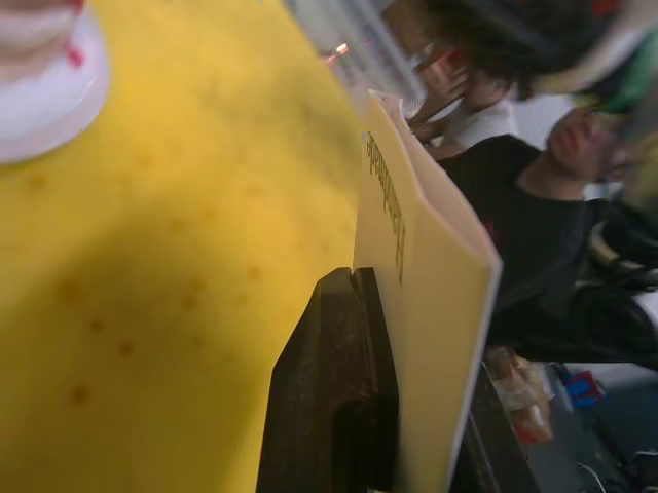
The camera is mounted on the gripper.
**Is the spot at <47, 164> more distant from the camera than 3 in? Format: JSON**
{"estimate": true}

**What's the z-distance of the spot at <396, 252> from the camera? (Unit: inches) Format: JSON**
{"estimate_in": 2.5}

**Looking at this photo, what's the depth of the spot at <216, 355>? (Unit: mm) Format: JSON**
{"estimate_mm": 148}

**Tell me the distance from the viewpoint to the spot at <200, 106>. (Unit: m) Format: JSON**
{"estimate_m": 0.216}

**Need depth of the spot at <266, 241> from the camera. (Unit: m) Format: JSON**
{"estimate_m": 0.206}

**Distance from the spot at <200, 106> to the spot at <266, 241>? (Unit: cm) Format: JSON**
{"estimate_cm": 8.2}

